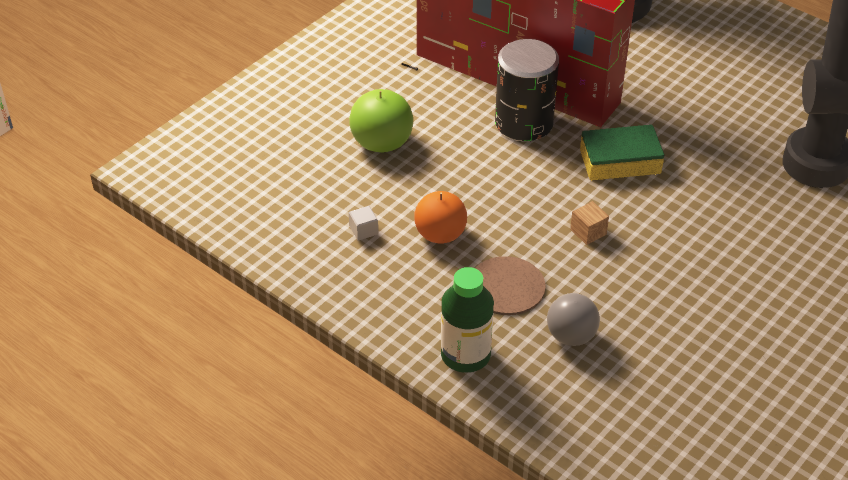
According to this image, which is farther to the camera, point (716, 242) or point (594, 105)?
point (594, 105)

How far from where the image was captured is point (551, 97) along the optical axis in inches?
65.43

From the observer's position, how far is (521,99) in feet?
5.404

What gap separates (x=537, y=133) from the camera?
66.49 inches

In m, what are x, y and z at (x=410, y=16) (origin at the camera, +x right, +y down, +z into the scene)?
(-0.019, -0.310, 1.882)

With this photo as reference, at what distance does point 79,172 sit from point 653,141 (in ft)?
4.812

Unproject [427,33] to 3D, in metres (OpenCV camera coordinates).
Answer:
(0.005, -0.271, 1.783)

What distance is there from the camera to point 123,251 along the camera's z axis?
259.3 centimetres

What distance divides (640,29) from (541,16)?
0.842 feet

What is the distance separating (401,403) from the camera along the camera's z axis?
234.1 centimetres

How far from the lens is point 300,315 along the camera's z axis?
1504mm

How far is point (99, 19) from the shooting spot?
122.19 inches

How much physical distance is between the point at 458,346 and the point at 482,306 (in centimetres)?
5.7

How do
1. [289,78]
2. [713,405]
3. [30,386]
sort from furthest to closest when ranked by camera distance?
[30,386]
[289,78]
[713,405]

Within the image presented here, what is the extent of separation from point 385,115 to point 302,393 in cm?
84.9

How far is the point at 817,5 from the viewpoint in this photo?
3.142 m

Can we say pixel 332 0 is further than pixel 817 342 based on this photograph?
Yes
